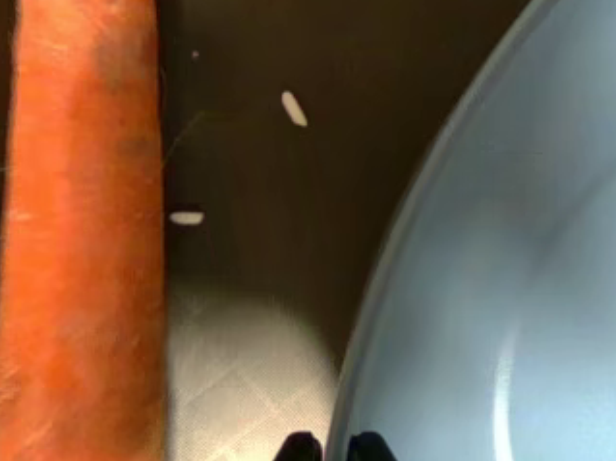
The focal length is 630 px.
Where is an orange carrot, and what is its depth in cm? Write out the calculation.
Pixel: (70, 434)
Opposite edges: (2, 238), (160, 245)
Span in the image = √((160 − 2)² + (245 − 238)²) = 158 px
Physical span ≈ 2.3 cm
Depth = focal length × physical span ÷ span in the image = 630 × 2.3 ÷ 158 = 9.2 cm
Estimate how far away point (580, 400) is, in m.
0.12
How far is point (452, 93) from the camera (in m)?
0.12
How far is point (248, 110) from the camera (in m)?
0.11
